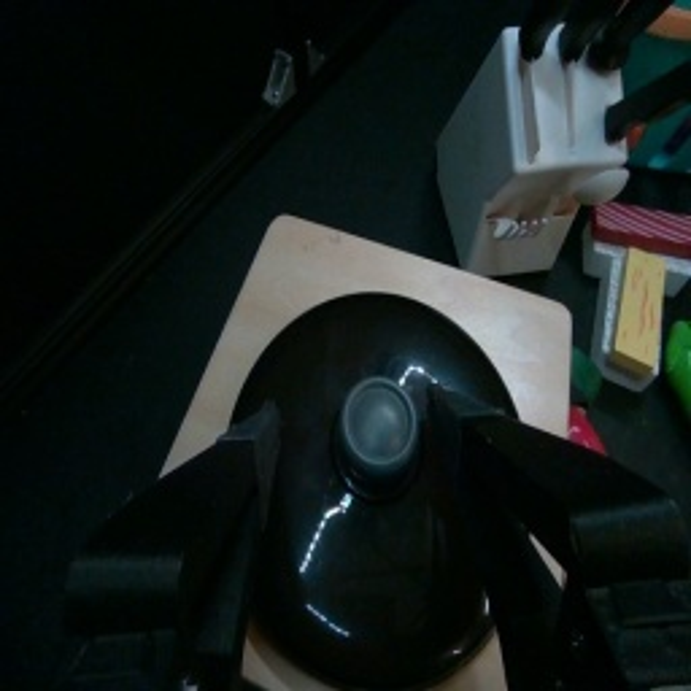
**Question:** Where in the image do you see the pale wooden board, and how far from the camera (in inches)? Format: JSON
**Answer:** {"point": [514, 338], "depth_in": 6.8}

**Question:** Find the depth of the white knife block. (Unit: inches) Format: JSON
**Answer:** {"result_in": 8.9}

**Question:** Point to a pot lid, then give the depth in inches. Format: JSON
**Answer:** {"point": [376, 514], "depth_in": 5.1}

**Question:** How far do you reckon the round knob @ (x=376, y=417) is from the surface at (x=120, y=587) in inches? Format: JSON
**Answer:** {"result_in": 3.0}

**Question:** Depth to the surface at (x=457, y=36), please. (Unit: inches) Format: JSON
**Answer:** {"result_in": 16.9}

